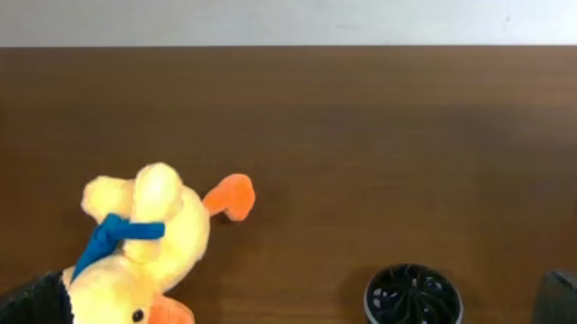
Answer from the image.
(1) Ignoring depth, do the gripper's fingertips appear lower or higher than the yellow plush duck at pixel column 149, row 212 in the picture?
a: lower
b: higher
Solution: a: lower
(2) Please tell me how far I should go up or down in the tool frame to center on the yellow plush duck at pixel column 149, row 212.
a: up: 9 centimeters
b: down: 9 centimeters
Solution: b: down: 9 centimeters
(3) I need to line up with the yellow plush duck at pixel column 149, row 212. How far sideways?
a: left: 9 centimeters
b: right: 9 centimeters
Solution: a: left: 9 centimeters
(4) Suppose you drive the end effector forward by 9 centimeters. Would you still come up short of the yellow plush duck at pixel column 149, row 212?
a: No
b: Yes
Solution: b: Yes
